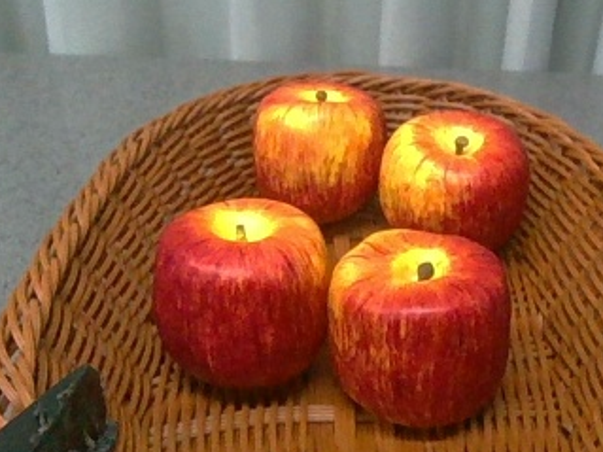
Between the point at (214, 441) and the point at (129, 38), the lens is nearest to the point at (214, 441).
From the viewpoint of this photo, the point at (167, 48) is 0.71 meters away.
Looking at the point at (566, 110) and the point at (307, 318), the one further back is the point at (566, 110).
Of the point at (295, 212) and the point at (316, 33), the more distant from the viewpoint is the point at (316, 33).
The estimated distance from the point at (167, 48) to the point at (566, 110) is 0.37 meters.
